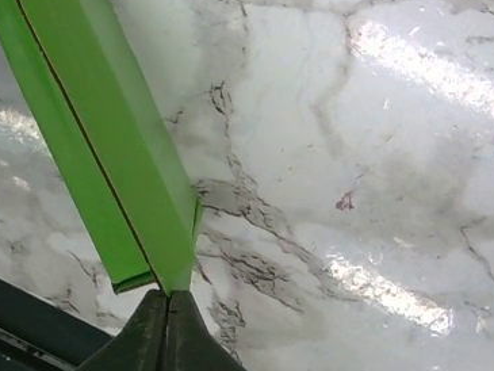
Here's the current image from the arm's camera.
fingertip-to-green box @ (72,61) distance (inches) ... 3
